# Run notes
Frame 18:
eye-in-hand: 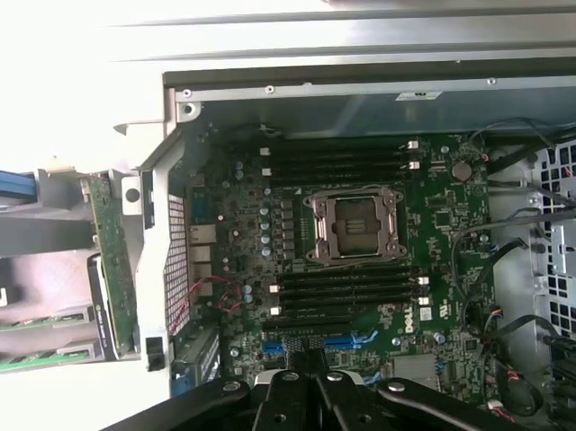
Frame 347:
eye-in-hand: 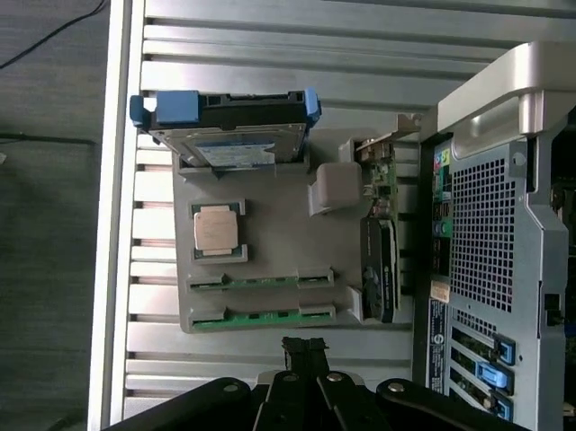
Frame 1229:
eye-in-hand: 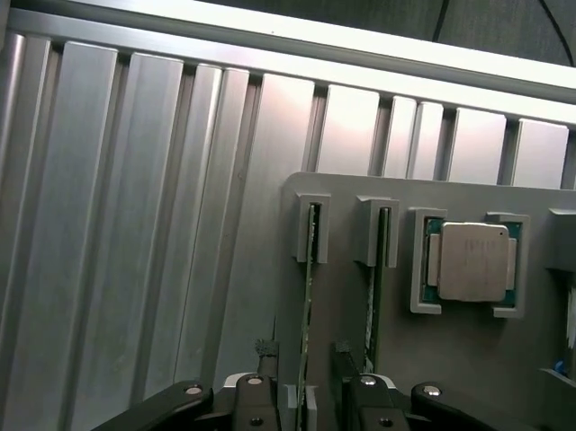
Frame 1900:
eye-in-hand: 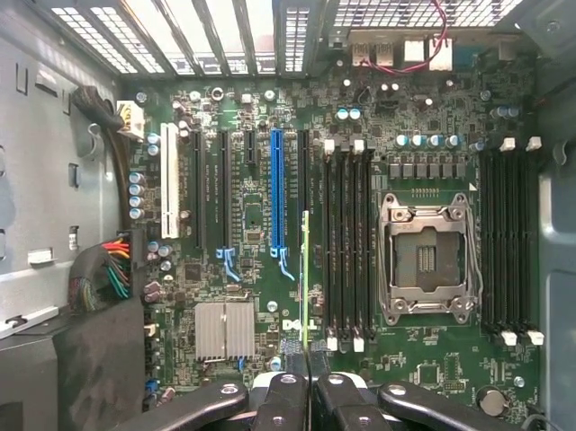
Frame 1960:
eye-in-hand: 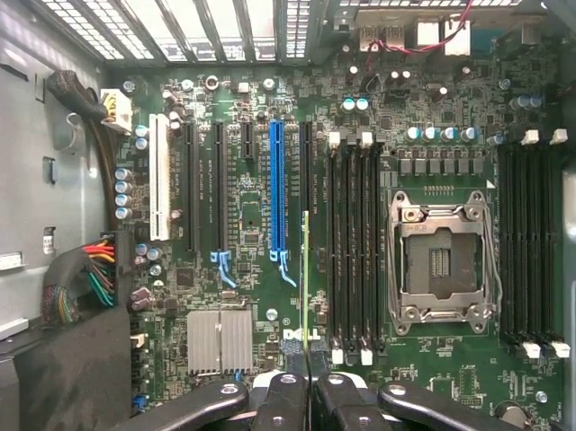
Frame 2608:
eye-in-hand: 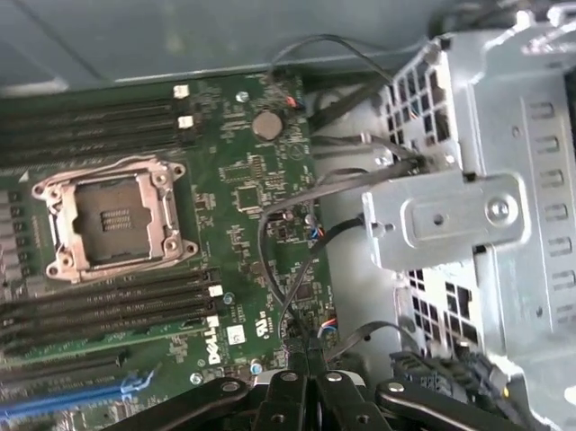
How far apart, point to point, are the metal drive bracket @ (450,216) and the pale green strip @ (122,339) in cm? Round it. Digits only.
22
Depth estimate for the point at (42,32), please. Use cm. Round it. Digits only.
17
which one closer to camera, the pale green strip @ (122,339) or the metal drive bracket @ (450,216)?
metal drive bracket
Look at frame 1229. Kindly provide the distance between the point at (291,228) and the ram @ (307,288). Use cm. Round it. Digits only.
4
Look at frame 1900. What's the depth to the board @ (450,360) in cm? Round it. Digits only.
28
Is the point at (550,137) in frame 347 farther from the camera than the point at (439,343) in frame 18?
No
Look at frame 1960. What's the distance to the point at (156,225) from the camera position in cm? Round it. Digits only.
24
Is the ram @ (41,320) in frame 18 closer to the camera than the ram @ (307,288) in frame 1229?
No
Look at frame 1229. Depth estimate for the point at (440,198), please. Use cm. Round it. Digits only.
21
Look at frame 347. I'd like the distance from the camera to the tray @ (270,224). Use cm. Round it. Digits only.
37
